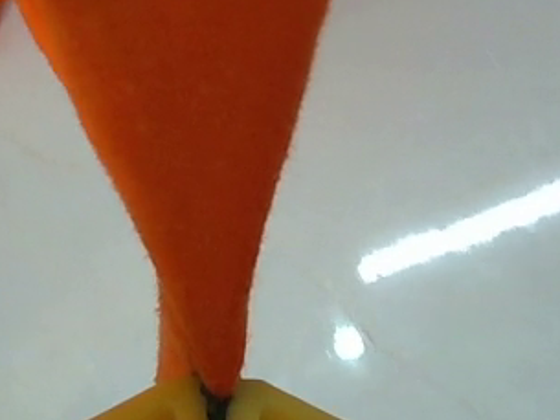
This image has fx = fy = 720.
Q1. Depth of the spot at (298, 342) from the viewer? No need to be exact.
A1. 0.28 meters.

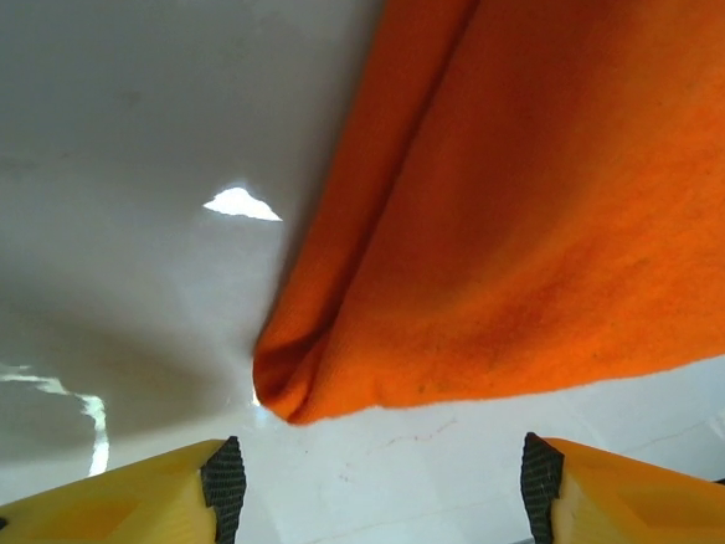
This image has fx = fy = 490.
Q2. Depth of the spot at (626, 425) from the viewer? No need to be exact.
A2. 0.20 meters.

